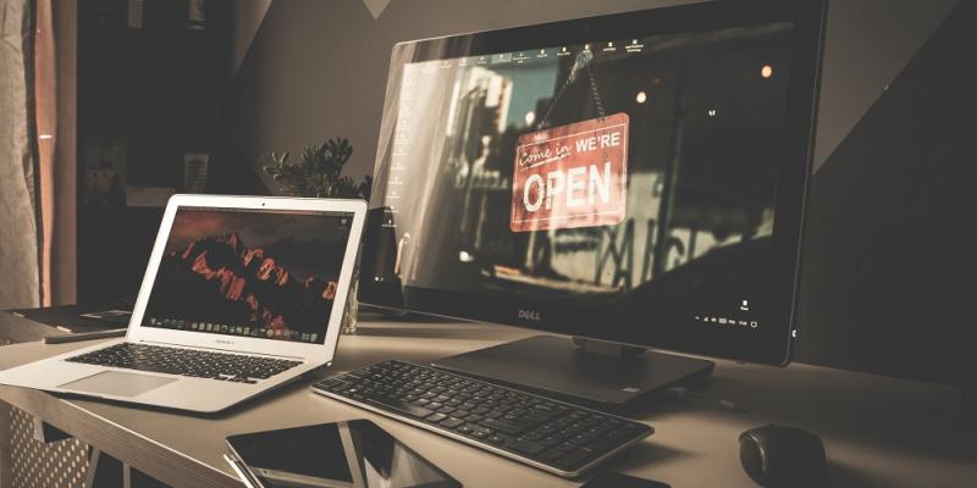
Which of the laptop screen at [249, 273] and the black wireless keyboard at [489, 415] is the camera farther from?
My answer is the laptop screen.
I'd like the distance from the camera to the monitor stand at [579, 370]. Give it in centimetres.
I'd say 124.4 centimetres.
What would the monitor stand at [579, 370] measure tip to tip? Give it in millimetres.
Approximately 340 millimetres.
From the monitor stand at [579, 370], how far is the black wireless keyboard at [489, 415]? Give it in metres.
Estimated: 0.238 metres.
